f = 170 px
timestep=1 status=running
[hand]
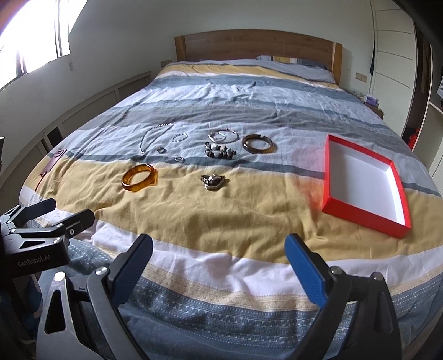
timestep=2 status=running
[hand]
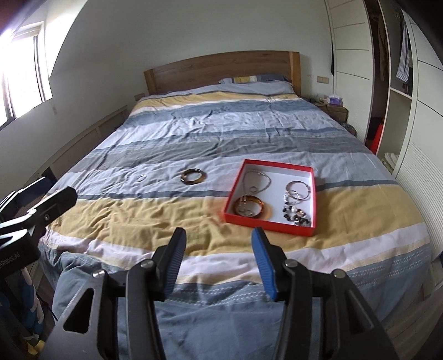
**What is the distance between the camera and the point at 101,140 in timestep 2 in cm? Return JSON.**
{"answer_cm": 161.3}

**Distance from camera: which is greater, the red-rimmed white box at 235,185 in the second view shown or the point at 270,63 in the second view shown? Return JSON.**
{"answer": "point at 270,63 in the second view shown"}

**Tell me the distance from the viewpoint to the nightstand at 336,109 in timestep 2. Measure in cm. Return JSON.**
{"answer_cm": 138.3}

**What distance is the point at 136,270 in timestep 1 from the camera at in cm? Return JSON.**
{"answer_cm": 8.4}

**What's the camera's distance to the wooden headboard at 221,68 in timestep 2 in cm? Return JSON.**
{"answer_cm": 157.7}

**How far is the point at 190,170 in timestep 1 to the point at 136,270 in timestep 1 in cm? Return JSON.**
{"answer_cm": 25.5}

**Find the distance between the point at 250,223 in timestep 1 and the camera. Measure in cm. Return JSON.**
{"answer_cm": 23.0}

